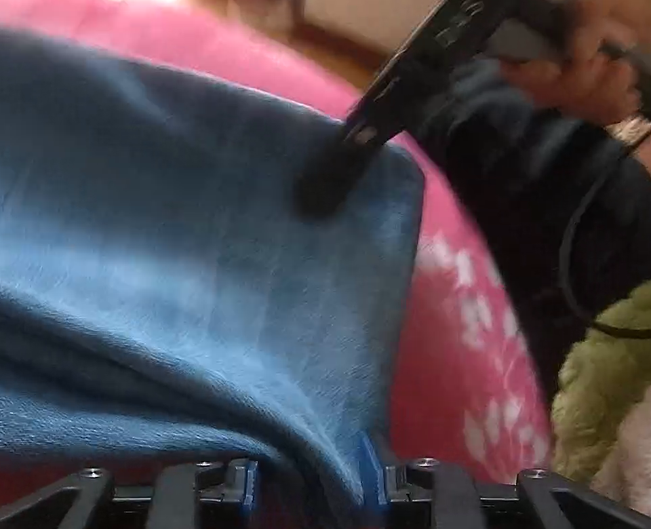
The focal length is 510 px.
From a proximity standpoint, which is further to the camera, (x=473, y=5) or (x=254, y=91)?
(x=254, y=91)

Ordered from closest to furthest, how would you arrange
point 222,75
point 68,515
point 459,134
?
1. point 68,515
2. point 222,75
3. point 459,134

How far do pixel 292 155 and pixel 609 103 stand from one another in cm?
15.8

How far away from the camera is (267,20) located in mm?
1176

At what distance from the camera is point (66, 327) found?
0.115 m

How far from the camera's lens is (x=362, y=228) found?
20.7 centimetres

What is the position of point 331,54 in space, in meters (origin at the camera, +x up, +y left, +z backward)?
(0.545, -0.018, -1.239)

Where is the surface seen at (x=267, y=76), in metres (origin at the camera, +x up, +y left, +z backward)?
(0.102, 0.031, -0.260)

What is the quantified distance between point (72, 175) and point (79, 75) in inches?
1.79

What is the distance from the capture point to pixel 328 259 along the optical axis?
19.3 centimetres

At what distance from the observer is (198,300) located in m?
0.162

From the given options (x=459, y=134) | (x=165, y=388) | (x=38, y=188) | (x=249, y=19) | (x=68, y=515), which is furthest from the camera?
(x=249, y=19)

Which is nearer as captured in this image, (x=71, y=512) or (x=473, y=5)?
(x=71, y=512)

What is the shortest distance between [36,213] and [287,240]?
0.093m

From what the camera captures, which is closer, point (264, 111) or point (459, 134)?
point (264, 111)

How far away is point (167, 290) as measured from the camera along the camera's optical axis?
0.524ft

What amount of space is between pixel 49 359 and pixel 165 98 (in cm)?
11.6

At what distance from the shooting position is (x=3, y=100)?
16.5 cm

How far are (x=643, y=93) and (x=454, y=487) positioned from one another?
0.763 feet

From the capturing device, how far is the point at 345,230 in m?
0.203

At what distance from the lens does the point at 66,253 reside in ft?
0.498

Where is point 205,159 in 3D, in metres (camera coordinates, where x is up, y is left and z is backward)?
(0.041, 0.046, -0.190)

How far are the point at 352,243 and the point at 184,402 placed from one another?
0.320 ft
